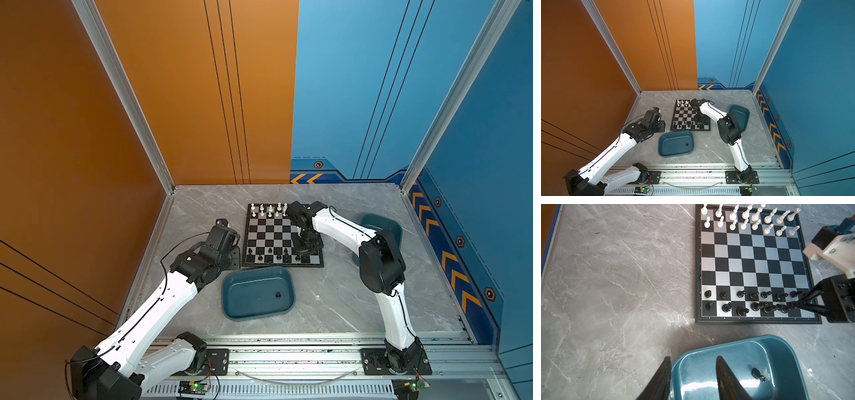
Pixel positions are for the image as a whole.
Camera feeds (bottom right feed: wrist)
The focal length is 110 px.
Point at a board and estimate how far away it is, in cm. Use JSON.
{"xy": [753, 261], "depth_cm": 29.2}
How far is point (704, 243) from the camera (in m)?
0.293
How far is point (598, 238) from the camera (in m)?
0.297
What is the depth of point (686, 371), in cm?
24.5
